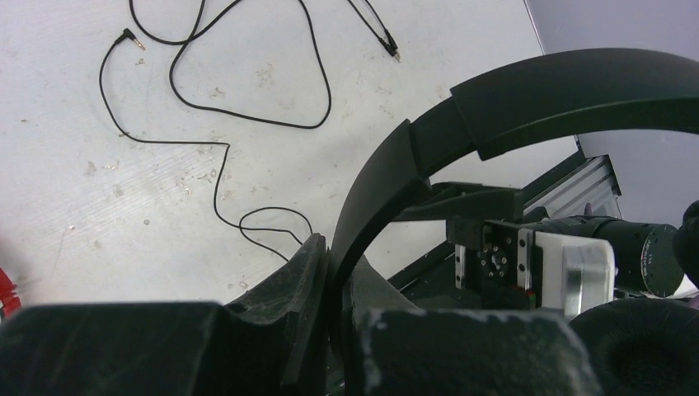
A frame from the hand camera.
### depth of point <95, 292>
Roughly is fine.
16 inches

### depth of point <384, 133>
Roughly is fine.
22 inches

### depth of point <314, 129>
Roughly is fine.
20 inches

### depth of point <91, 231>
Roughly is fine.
16 inches

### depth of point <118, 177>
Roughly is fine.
17 inches

